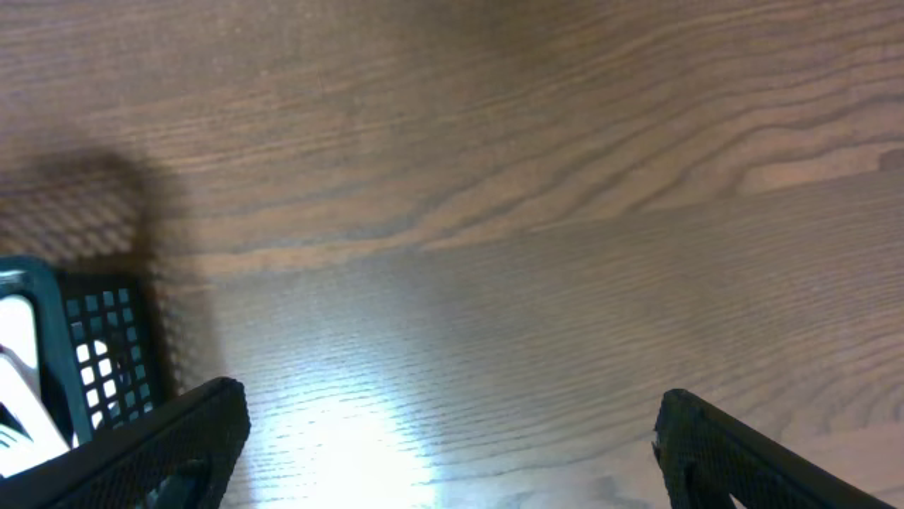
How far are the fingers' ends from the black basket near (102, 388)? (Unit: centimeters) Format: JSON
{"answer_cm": 24.6}
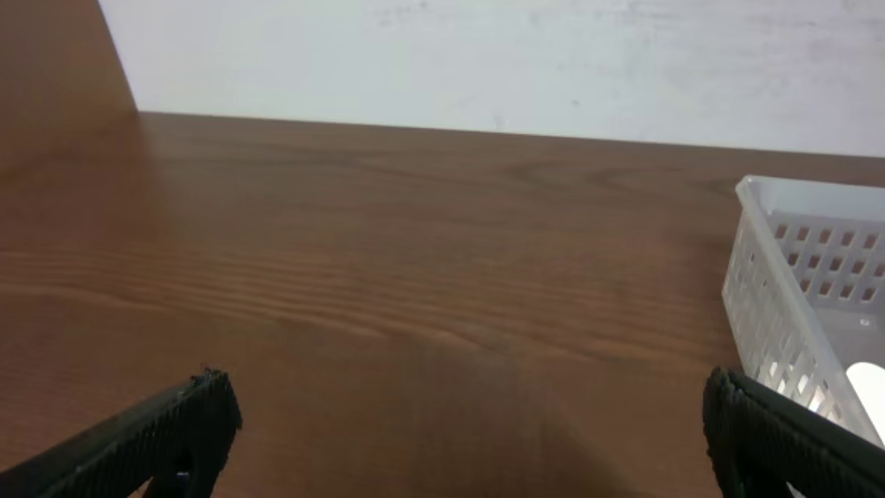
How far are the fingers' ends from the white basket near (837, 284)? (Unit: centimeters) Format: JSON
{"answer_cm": 35.5}
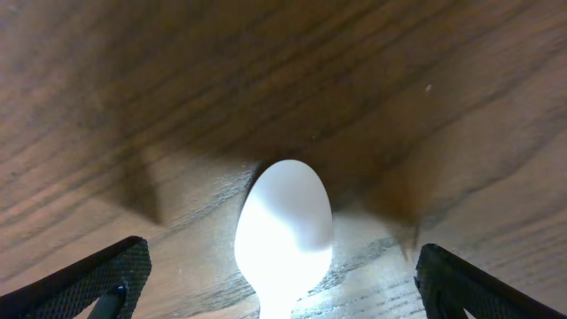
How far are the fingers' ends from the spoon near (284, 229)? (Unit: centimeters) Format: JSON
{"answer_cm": 1.1}
